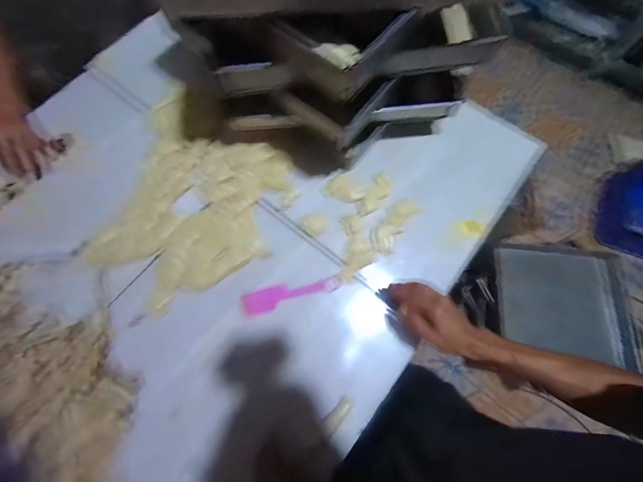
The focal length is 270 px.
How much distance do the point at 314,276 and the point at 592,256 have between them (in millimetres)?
1144

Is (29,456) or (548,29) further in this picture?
(548,29)

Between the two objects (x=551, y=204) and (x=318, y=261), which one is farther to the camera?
(x=551, y=204)

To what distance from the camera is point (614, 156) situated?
5.129 ft

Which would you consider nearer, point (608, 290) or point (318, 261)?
point (318, 261)

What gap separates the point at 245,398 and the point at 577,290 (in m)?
1.237

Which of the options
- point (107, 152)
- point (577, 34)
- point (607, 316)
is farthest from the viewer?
point (577, 34)

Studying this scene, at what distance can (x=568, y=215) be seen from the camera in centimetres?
148.3

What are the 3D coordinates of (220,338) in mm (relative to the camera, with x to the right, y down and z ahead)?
(-179, 173, 481)

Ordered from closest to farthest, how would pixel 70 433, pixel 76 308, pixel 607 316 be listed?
1. pixel 70 433
2. pixel 76 308
3. pixel 607 316

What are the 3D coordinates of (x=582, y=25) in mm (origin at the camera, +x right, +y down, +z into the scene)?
(1643, -1362, 1703)

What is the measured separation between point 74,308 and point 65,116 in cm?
42.5

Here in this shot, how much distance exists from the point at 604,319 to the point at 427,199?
0.870 metres

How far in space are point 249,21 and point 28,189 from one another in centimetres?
58.7

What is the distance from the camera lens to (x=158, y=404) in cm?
45.6

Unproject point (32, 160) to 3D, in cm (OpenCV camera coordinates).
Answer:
(-60.4, -16.8, 56.5)

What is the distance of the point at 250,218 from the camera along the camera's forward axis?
0.550 metres

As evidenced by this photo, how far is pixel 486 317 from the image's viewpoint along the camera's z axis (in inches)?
42.79

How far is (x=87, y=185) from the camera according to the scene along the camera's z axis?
608 millimetres

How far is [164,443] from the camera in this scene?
44.0 cm

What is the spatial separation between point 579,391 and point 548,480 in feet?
0.418

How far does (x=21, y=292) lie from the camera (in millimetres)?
496

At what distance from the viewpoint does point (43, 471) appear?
41.5cm
